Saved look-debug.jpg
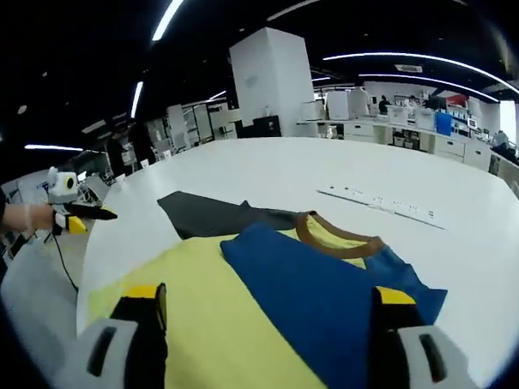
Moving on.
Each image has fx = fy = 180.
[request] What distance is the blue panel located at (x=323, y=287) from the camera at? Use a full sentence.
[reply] From the lens, the blue panel located at (x=323, y=287) is about 16.6 cm away.
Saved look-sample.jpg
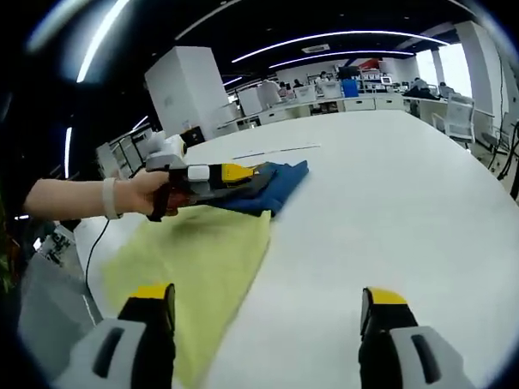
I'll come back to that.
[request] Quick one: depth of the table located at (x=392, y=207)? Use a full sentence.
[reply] The table located at (x=392, y=207) appears at a camera distance of 18.5 cm.
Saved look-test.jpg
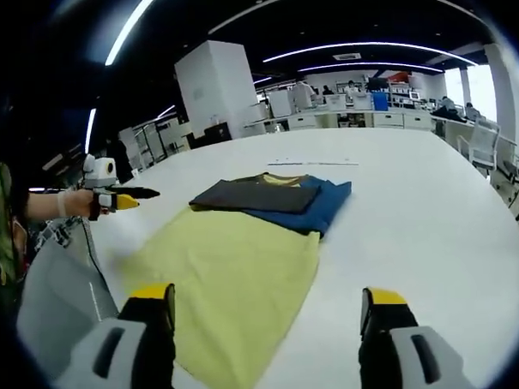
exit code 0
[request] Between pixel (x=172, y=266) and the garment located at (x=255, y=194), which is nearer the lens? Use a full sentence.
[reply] When the garment located at (x=255, y=194) and pixel (x=172, y=266) are compared by distance to the camera, the closer is pixel (x=172, y=266).
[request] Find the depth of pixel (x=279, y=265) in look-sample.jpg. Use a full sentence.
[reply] From the lens, pixel (x=279, y=265) in look-sample.jpg is about 17.7 cm away.
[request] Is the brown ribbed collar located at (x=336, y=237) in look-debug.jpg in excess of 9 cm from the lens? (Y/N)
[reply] Y
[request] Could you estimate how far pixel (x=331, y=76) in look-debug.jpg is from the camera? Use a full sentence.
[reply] Relative to the camera, pixel (x=331, y=76) in look-debug.jpg sits at a depth of 477.0 cm.
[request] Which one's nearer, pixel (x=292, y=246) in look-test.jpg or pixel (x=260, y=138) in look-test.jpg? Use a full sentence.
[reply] Between pixel (x=292, y=246) in look-test.jpg and pixel (x=260, y=138) in look-test.jpg, the one more in the foreground is pixel (x=292, y=246) in look-test.jpg.
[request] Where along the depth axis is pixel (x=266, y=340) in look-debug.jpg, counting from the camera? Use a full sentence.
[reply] The range from the camera to pixel (x=266, y=340) in look-debug.jpg is 12.7 cm.
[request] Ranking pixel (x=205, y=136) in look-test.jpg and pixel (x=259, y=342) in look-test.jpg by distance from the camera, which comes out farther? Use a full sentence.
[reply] Of pixel (x=205, y=136) in look-test.jpg and pixel (x=259, y=342) in look-test.jpg, the camera is farther from pixel (x=205, y=136) in look-test.jpg.
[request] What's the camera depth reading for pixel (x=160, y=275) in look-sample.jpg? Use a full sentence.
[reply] Relative to the camera, pixel (x=160, y=275) in look-sample.jpg sits at a depth of 20.5 cm.
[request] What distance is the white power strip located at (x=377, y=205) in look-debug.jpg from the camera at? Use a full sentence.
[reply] The white power strip located at (x=377, y=205) in look-debug.jpg sits 29.1 cm from the camera.
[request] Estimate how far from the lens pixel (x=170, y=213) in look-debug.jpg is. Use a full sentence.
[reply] The camera sees pixel (x=170, y=213) in look-debug.jpg at a depth of 41.1 cm.
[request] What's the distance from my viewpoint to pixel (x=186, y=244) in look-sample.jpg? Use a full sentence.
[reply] Seen from the camera, pixel (x=186, y=244) in look-sample.jpg lies at a depth of 25.2 cm.
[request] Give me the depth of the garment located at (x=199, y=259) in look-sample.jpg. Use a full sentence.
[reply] The estimated depth of the garment located at (x=199, y=259) in look-sample.jpg from the camera is 21.6 cm.
